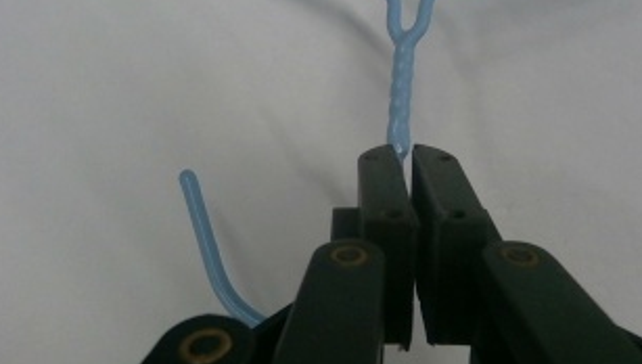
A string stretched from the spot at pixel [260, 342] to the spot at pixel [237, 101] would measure 4.6 inches.
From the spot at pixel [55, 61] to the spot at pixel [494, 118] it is 6.4 inches.
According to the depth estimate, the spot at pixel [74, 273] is 6.7 inches from the camera.
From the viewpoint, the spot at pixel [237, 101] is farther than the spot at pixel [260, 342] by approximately 4.1 inches.
